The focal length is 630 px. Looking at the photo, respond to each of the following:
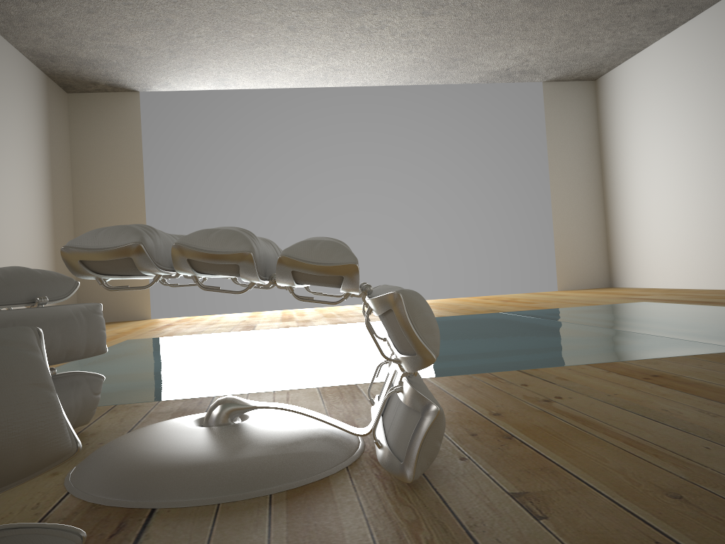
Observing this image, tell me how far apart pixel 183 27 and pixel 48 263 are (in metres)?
2.52

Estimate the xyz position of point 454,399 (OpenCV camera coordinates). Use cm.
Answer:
(23, 37, 158)

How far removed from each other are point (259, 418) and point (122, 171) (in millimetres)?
6107

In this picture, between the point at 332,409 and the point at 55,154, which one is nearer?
the point at 332,409

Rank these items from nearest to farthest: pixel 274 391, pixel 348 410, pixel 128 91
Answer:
pixel 348 410 → pixel 274 391 → pixel 128 91

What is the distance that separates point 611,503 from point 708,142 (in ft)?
18.4

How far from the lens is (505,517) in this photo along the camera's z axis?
0.82 meters

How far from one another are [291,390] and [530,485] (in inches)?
40.6

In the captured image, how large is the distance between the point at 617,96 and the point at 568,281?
214 centimetres

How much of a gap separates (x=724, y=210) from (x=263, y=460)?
5523 mm

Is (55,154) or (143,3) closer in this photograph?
(143,3)

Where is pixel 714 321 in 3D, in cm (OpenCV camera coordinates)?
(168, 33, 300)

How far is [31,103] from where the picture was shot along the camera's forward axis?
5655mm

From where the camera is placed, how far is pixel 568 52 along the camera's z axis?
6.38m

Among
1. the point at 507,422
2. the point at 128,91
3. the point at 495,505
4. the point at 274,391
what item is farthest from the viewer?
the point at 128,91

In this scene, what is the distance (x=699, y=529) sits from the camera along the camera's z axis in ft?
2.45

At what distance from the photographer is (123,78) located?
6.30 meters

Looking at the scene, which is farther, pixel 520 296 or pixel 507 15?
pixel 520 296

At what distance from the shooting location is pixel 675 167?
19.8 ft

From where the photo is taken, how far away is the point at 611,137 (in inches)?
282

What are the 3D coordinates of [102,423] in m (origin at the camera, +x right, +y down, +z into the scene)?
(-0.64, 0.42, 1.55)

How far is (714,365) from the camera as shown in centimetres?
183

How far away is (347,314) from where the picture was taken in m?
5.30
